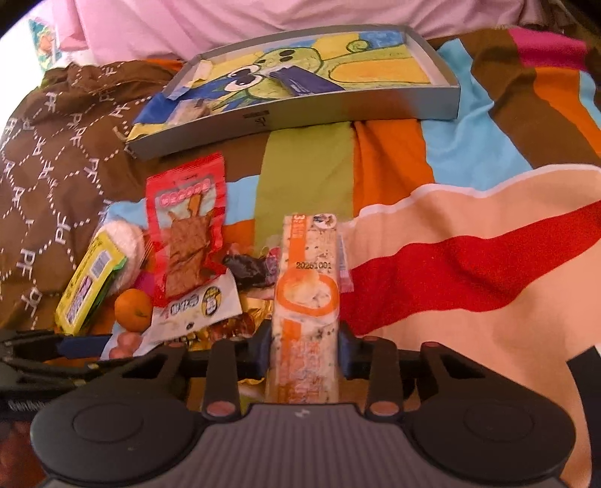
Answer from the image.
Looking through the camera, the blanket at column 469, row 262 is about 142 mm away.
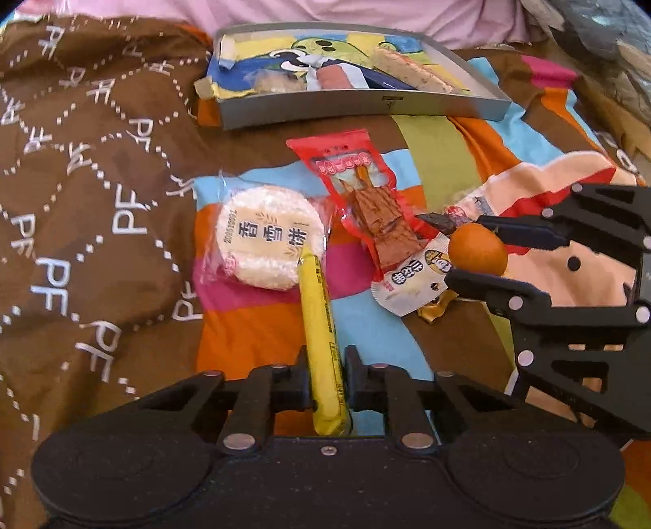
Looking through the camera, the round rice cracker pack at column 267, row 238 is about 187 mm away.
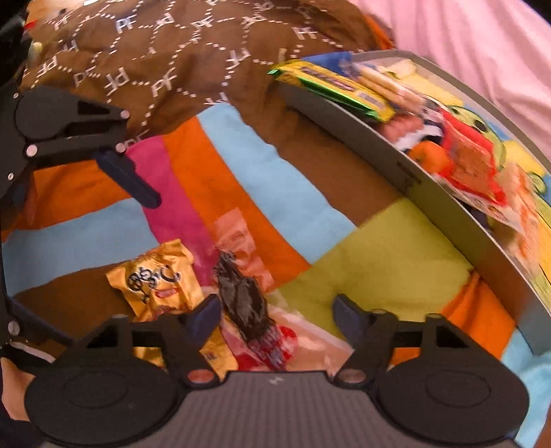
Looking through the camera, point column 316, row 61 is about 238 mm away.
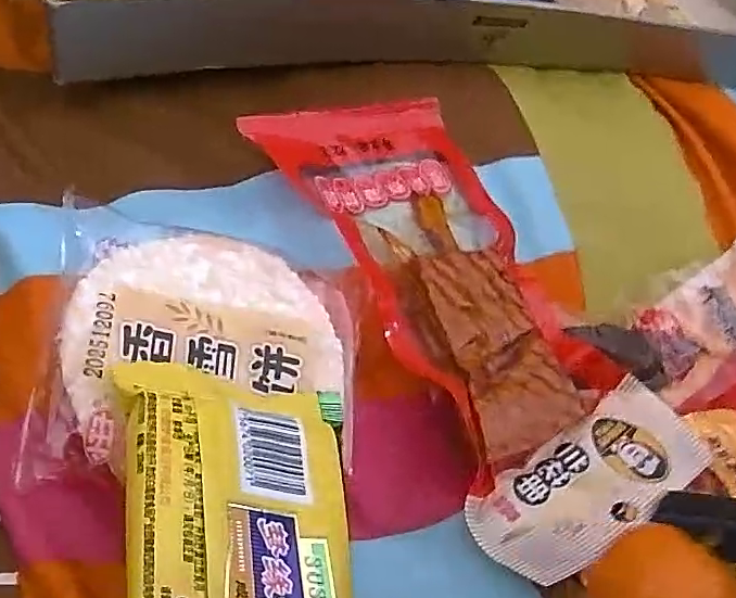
Looking through the camera, the red jerky packet at column 436, row 256 is about 242 mm away.
